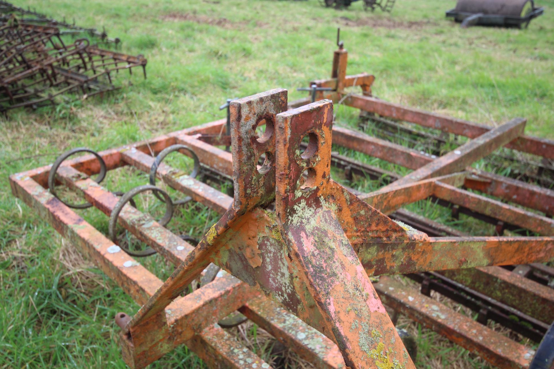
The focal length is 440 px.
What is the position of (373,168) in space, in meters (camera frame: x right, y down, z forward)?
(0.76, -0.13, 3.46)

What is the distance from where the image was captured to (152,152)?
9.28 feet

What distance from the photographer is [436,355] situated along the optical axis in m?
2.08

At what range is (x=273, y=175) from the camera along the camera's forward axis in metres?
0.96

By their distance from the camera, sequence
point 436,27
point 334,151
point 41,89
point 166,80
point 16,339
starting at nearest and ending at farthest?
point 16,339 < point 334,151 < point 41,89 < point 166,80 < point 436,27

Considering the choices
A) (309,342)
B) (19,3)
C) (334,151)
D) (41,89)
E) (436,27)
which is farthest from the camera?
(436,27)

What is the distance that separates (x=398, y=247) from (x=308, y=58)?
6.70 metres

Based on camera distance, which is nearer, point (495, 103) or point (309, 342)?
point (309, 342)

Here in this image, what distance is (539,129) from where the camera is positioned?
4586 millimetres

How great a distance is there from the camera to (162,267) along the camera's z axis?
2.47 m

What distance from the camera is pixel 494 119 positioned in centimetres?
497

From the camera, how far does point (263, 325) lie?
5.56 ft

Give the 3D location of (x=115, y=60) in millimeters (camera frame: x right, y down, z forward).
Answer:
(-2062, -1580, 5578)

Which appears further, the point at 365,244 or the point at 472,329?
the point at 472,329

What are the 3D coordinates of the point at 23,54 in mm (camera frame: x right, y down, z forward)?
(-3135, -1611, 5410)

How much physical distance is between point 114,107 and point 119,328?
330 centimetres

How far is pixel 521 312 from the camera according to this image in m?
2.14

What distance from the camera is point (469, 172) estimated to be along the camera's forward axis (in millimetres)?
2764

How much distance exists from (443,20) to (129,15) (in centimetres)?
921

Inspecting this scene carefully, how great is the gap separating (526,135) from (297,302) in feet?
10.2

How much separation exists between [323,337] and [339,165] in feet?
7.21

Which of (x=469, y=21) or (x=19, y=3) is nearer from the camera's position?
(x=19, y=3)

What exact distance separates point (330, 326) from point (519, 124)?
298 centimetres
